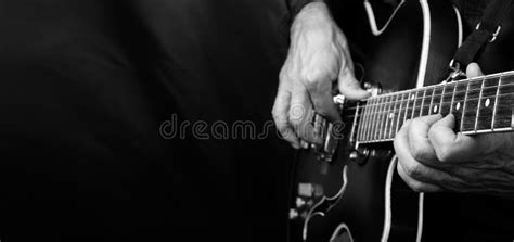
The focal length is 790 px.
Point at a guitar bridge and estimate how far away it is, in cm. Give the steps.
Position in the image: (329, 134)
Edge pixels: (322, 161), (336, 96)
Size in the image = sqrt((336 - 322)^2 + (161 - 96)^2) = 66 px
Physical size: about 8.5 cm
Depth = focal length * physical size / size in the image = 790 * 8.5 / 66 = 101.7 cm
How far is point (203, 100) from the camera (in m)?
1.178
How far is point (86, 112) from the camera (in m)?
1.102
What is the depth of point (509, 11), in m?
0.829
